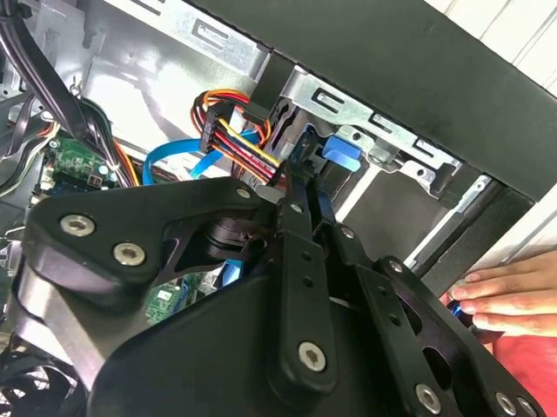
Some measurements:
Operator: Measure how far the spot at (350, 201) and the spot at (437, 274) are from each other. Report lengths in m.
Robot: 0.056m.
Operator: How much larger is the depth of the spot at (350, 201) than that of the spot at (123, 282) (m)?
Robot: 0.103m.
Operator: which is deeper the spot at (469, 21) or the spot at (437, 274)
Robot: The spot at (469, 21).
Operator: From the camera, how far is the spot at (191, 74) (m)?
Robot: 0.280m.
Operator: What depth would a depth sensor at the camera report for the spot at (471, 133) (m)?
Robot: 0.132m.
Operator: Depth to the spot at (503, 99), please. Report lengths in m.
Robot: 0.126m.
